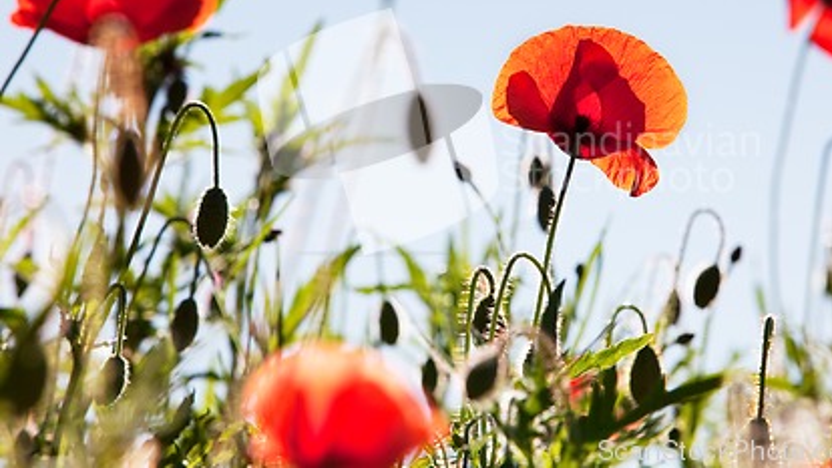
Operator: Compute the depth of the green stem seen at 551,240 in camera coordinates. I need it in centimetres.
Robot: about 67cm
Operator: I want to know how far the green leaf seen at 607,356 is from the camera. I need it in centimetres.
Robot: about 66cm
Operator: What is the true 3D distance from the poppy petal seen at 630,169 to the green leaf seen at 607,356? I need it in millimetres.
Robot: about 112mm
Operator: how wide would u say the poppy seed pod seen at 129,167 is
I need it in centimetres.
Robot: about 1cm
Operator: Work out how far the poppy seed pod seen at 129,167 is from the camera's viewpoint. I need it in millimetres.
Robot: about 683mm
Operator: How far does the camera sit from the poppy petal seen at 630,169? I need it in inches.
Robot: about 30in
